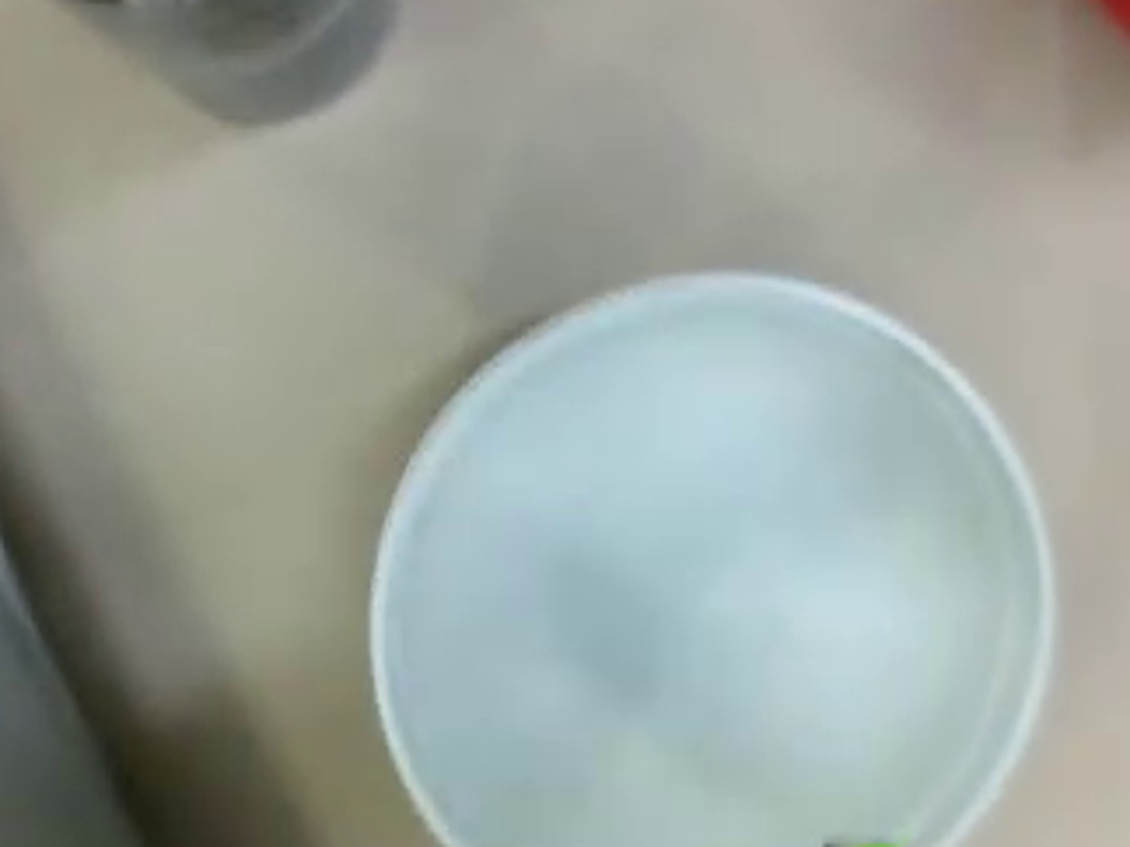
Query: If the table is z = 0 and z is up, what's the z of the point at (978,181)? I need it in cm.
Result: 0.0 centimeters.
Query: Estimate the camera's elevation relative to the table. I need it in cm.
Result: 24.2 centimeters.
